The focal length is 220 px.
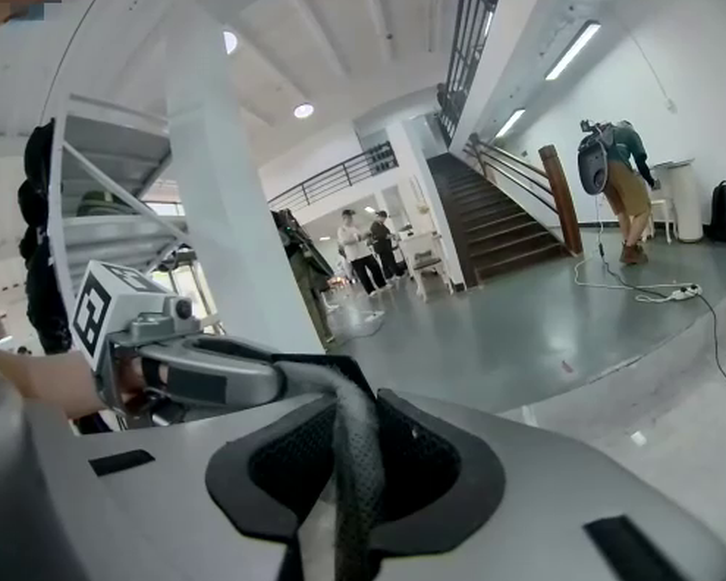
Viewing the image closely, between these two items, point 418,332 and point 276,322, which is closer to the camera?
point 276,322

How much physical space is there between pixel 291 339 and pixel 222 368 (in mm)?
697

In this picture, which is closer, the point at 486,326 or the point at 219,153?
the point at 219,153

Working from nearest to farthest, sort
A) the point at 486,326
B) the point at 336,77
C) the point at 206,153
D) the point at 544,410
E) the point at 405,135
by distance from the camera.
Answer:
the point at 206,153 < the point at 544,410 < the point at 486,326 < the point at 405,135 < the point at 336,77

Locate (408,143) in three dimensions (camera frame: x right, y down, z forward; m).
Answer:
(0.512, -1.639, 2.161)

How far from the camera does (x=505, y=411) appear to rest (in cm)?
73.4

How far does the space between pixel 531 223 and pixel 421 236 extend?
161.5 cm

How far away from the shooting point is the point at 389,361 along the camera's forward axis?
1496 mm

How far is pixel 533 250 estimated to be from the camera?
2375 mm

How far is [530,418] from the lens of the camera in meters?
0.707

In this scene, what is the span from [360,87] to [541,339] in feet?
24.837

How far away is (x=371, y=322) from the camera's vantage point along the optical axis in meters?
2.486

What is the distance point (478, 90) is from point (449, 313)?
11.659 ft

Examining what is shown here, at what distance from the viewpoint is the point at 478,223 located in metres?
3.036

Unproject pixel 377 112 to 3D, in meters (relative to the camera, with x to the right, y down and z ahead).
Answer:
(0.478, -5.554, 5.752)

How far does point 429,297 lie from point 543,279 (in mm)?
1261

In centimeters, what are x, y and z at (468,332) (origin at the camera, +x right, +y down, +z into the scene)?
(74.5, 29.8, 147.4)

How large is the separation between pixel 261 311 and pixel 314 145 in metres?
7.334

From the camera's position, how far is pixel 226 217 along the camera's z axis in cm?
61.6

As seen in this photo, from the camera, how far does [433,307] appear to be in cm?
223.8

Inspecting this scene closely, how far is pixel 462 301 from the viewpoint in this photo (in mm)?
2083

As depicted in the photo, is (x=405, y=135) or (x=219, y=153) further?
(x=405, y=135)

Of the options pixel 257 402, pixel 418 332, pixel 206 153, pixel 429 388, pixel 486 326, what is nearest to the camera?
pixel 257 402
